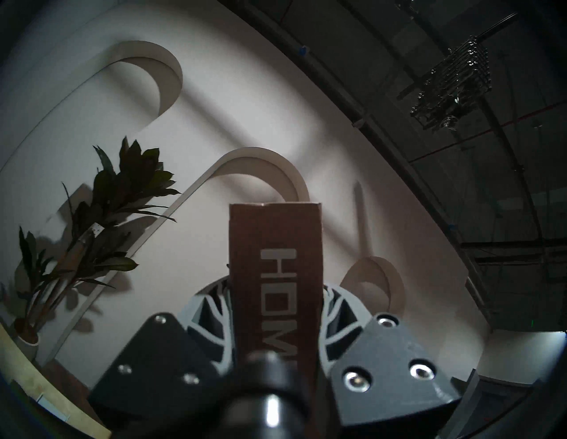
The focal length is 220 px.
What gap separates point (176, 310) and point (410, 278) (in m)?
2.024

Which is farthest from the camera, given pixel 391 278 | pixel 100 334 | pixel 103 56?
pixel 391 278

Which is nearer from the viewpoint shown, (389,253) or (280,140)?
(280,140)

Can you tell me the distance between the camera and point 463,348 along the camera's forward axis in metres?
2.466

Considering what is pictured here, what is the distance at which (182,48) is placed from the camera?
1458 millimetres

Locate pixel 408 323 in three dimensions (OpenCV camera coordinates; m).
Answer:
(1.230, 0.992, 1.851)

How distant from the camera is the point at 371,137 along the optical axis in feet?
6.603

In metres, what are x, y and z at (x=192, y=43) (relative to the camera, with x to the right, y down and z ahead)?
(-0.679, -1.388, 1.493)

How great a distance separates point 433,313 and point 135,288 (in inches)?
106.72

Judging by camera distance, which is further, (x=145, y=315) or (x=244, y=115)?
(x=244, y=115)

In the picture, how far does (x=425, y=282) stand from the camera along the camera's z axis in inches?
78.94

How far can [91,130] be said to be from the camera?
1320 millimetres

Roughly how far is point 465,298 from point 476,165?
2.142m

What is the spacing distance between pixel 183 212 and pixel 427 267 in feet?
7.677

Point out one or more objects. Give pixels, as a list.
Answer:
- spine lettering (277, 294)

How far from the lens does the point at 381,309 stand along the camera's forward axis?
1989 mm

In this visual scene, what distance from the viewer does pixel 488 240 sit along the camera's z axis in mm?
3655

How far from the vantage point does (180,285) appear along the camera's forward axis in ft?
4.675
